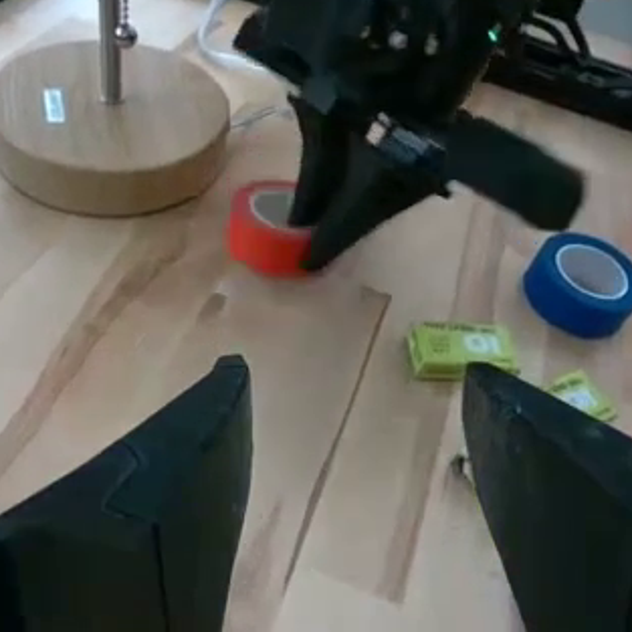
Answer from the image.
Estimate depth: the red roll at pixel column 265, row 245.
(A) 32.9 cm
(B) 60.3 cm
(A)
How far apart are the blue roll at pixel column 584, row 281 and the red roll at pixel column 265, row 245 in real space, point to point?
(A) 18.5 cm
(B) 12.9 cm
(A)
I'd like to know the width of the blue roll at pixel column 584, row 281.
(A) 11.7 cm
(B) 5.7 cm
(B)
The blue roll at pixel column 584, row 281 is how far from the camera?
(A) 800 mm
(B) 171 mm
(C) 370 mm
(C)
